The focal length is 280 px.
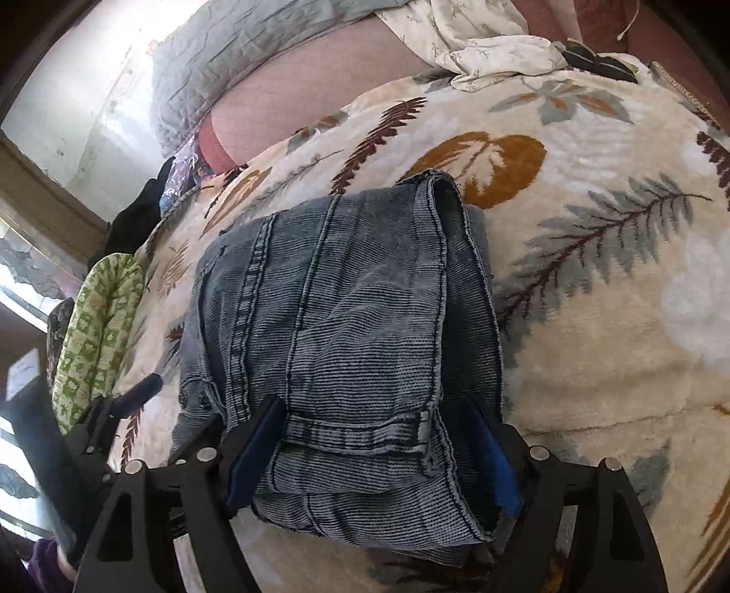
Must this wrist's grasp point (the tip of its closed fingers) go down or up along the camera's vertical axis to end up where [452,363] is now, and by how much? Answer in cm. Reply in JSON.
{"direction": "up", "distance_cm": 2.0}

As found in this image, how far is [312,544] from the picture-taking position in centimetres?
11.7

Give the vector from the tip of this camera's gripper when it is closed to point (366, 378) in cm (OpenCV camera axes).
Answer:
(-0.2, -1.6, -2.9)

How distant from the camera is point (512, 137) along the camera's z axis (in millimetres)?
181

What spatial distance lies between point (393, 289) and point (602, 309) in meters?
0.108

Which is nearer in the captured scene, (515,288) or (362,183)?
(515,288)

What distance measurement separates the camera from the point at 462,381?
105 mm

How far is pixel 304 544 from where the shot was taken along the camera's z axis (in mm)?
118

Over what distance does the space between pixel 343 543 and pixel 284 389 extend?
90 mm

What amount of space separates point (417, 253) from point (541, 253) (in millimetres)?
78

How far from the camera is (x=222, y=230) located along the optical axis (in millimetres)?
365

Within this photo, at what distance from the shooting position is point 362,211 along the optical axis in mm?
142

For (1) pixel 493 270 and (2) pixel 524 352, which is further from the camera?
(1) pixel 493 270

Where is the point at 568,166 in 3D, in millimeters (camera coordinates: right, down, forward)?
(147, -115, 145)

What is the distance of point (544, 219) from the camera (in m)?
0.141

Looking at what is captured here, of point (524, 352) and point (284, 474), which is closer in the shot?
point (284, 474)

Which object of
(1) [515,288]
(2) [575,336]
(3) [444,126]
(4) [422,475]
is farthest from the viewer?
(3) [444,126]

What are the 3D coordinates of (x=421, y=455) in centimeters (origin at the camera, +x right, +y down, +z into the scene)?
(1.6, 4.3, 8.1)

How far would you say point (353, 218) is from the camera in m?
0.141

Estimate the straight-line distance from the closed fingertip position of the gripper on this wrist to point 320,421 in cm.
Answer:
3.4

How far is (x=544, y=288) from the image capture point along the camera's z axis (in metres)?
0.126

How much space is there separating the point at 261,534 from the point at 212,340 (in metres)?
0.129

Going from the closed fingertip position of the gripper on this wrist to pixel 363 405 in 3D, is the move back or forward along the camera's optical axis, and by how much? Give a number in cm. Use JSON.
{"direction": "back", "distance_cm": 3.2}

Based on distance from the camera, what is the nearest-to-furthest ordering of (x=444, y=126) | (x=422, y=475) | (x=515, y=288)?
1. (x=422, y=475)
2. (x=515, y=288)
3. (x=444, y=126)

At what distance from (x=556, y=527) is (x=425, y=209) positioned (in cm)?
13.9

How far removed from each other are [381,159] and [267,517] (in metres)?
0.303

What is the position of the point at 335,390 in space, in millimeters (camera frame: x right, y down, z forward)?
(-13, 26, 103)
